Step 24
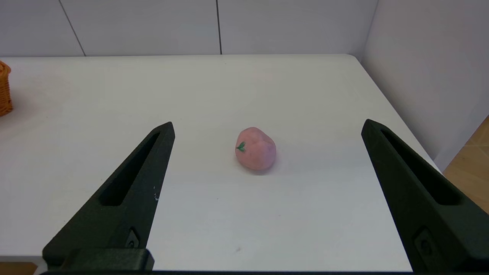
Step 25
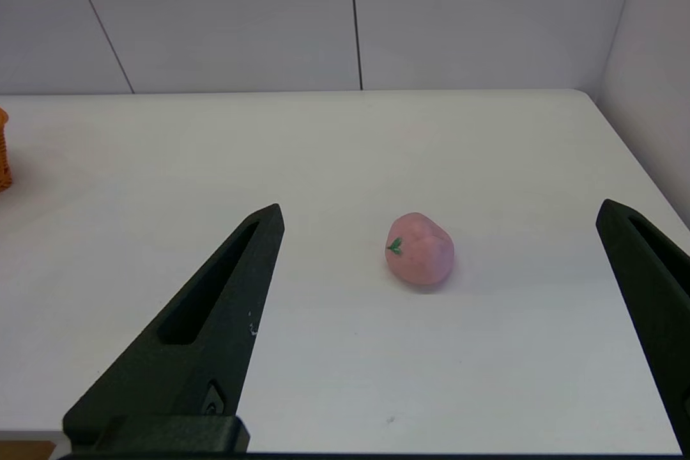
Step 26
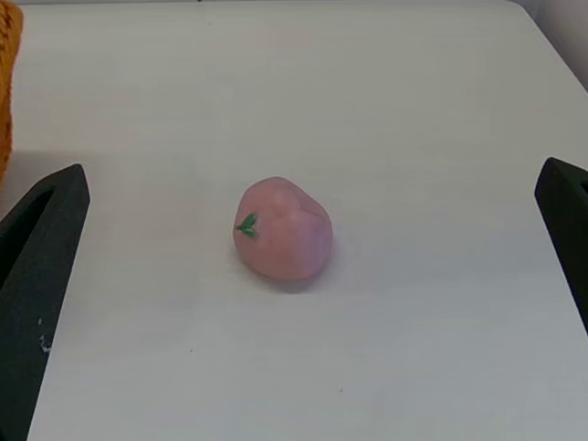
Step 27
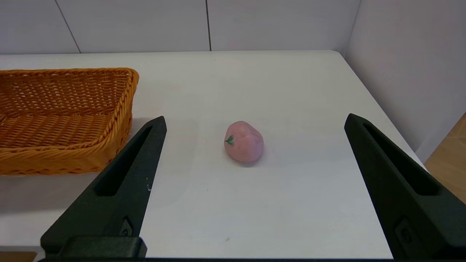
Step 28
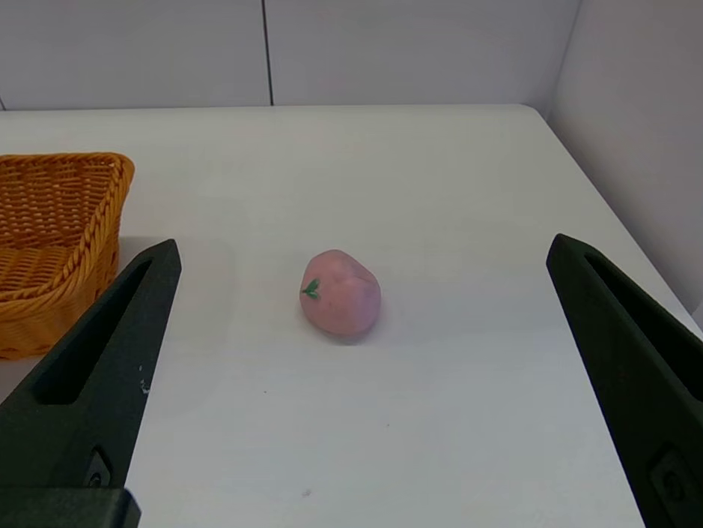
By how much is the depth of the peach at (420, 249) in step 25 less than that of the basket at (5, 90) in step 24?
14.2 centimetres
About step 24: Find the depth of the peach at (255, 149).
30.9 centimetres
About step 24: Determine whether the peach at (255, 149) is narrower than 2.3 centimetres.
no
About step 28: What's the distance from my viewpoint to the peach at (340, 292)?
30.8 centimetres
